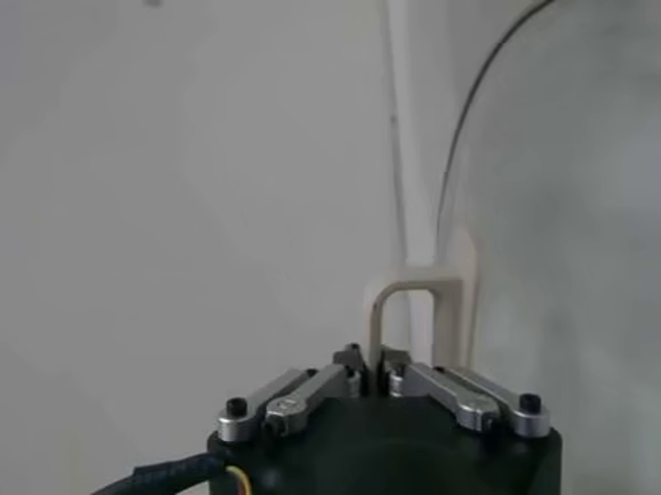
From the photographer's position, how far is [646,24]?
5.90 inches

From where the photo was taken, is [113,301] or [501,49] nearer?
[501,49]

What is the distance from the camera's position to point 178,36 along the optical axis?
1.607 ft

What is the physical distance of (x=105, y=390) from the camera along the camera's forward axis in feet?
1.77

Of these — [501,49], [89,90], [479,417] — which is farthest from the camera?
[89,90]

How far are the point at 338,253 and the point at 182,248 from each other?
184 millimetres

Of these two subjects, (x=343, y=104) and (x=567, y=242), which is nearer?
(x=567, y=242)

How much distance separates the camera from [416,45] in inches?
15.90

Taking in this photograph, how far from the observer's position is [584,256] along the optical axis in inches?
7.73

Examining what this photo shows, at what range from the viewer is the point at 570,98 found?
194 mm

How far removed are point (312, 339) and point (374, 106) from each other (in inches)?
11.43

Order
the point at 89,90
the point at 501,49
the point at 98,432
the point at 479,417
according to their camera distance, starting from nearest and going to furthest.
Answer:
the point at 479,417 < the point at 501,49 < the point at 89,90 < the point at 98,432

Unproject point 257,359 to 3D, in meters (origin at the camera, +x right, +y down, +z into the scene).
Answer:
(-0.090, 0.139, 0.552)

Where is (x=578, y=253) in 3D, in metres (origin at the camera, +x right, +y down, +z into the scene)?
(0.114, 0.003, 0.200)

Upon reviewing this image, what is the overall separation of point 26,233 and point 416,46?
46.4 centimetres

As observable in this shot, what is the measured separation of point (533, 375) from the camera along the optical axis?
9.95 inches

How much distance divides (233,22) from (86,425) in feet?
1.66

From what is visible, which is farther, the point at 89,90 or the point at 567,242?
the point at 89,90

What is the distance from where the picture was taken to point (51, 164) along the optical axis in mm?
497

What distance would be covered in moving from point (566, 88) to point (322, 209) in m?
0.36

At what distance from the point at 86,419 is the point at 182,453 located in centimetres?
12.3

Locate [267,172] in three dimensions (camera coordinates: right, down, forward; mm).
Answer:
(-73, -86, 520)

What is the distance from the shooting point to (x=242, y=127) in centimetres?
51.0
